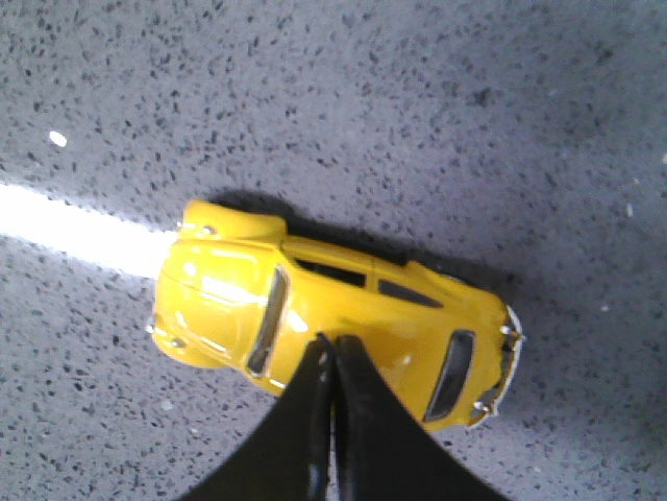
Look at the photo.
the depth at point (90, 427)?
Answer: roughly 172 millimeters
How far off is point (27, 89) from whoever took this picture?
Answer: roughly 159 millimeters
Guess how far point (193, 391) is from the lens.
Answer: roughly 169 millimeters
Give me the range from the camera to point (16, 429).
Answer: roughly 172 millimeters
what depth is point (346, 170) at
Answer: roughly 160 millimeters
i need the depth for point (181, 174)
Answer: roughly 161 millimeters
